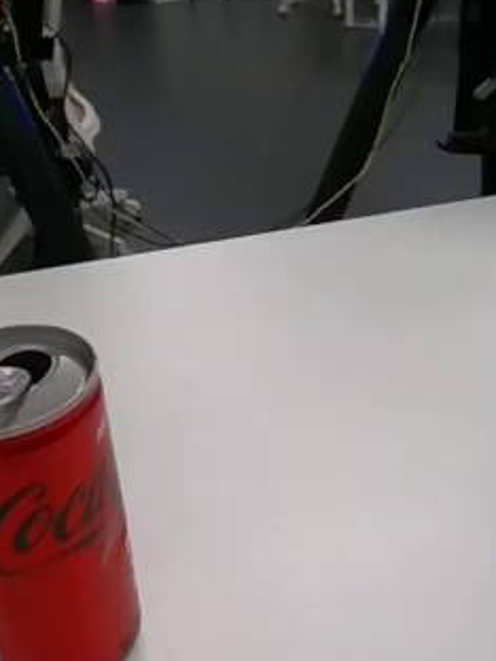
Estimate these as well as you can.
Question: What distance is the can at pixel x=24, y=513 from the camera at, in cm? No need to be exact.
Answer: 21 centimetres.

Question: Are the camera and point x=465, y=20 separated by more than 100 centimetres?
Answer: No.

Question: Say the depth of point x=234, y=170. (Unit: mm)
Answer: 3087 millimetres.

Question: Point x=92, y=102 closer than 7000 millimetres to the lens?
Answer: Yes.

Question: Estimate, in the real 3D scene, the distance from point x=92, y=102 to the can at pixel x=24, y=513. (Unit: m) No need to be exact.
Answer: 4.10 metres.

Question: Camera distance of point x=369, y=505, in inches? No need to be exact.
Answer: 12 inches.

